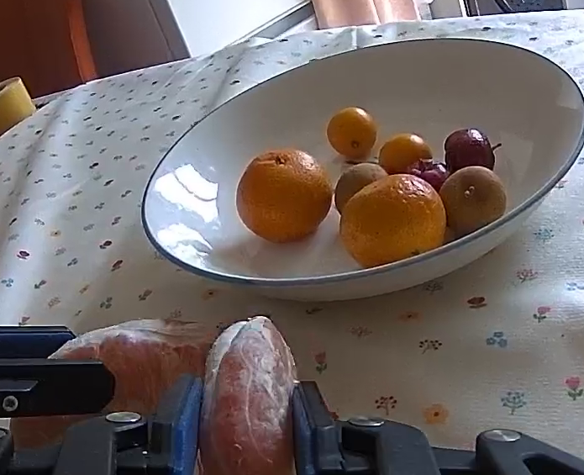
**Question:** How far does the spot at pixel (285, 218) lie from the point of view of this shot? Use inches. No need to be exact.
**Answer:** 11

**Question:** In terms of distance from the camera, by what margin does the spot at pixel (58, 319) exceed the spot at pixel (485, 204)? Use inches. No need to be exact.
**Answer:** 3

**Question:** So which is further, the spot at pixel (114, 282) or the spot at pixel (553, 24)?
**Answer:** spot at pixel (553, 24)

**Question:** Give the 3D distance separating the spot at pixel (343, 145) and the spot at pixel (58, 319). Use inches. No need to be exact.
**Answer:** 7

